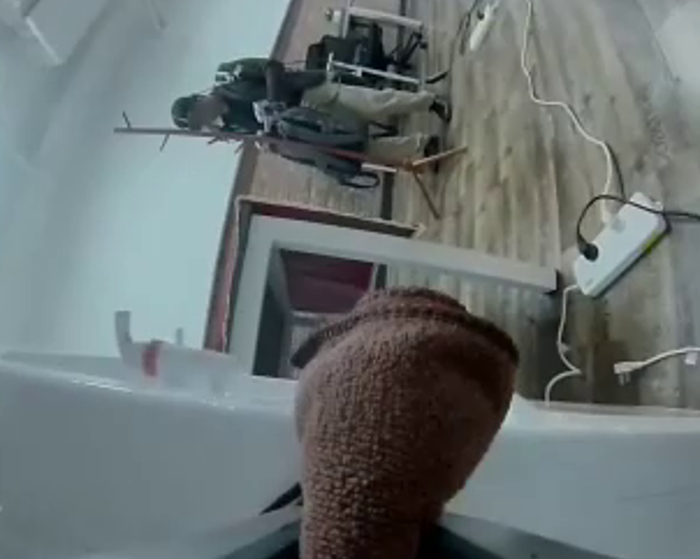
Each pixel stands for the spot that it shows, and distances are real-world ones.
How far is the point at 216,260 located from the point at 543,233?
2.435 m

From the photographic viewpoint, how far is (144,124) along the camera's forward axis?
9.492 ft

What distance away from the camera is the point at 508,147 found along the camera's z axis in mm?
1128

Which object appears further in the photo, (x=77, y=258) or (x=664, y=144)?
(x=77, y=258)

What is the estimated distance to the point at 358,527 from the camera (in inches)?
2.63

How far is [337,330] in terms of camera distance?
0.317 feet

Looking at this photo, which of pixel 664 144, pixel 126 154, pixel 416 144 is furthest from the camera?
pixel 126 154

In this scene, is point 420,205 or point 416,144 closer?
point 416,144

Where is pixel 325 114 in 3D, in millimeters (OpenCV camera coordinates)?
(-123, -821, 1702)

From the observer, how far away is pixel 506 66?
3.937 ft

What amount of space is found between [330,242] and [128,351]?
0.543 meters

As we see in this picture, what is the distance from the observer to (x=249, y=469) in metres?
0.122

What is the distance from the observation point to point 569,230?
30.10 inches

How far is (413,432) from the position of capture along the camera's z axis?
0.074 metres

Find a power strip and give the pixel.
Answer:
[624,244]

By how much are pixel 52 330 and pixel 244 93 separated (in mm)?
2352

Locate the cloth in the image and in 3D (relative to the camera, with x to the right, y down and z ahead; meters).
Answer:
(390, 414), at (0.009, 0.031, 0.075)

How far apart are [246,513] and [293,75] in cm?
197.9

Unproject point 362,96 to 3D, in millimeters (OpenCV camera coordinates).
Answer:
(60, -966, 1779)
